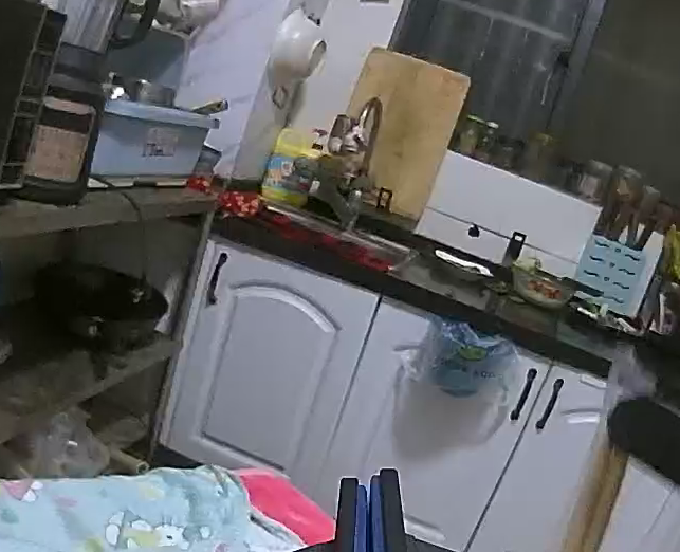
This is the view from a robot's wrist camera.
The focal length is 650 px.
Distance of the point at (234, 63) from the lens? about 171.9 cm
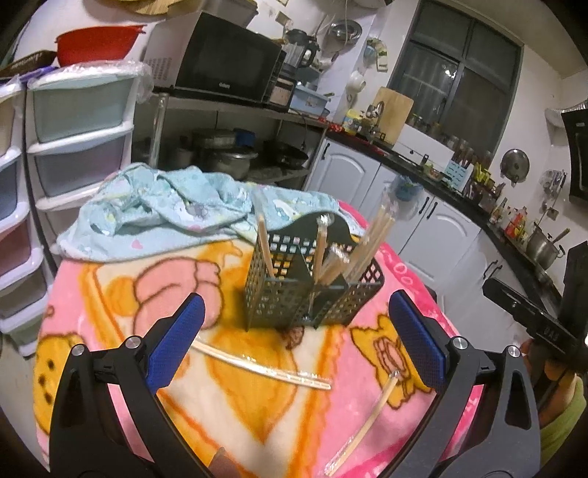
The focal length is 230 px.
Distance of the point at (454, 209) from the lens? about 117.3 cm
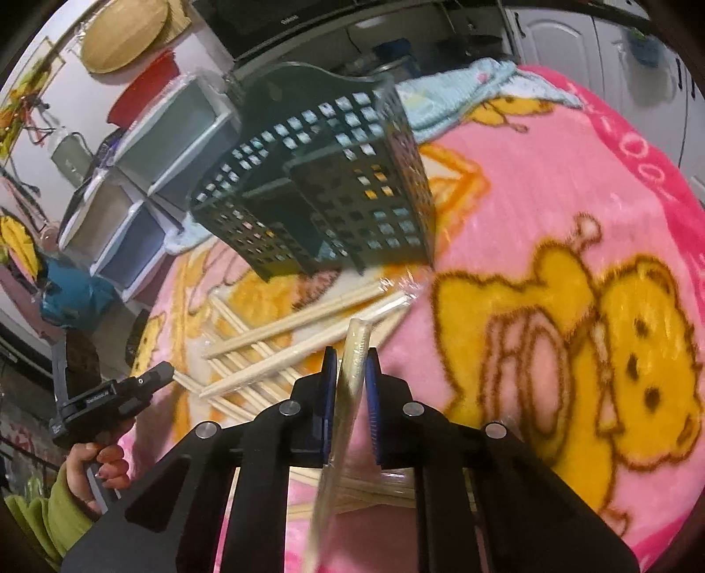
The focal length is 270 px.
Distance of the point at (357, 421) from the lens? about 15.5 cm
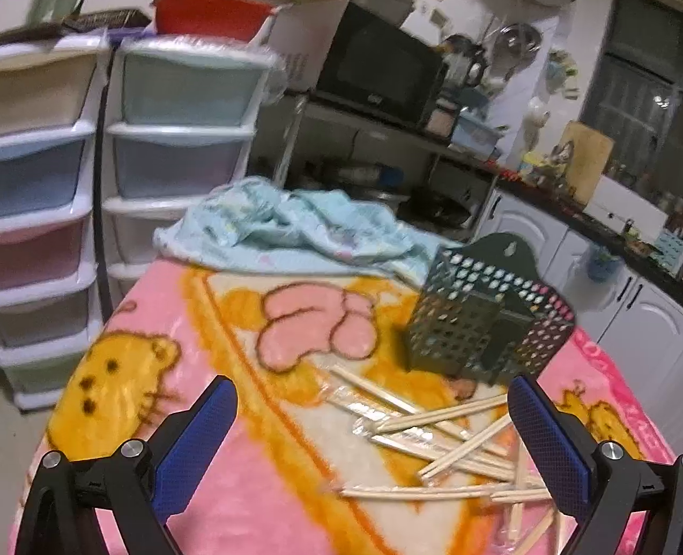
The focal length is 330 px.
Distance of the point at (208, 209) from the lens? about 49.4 cm
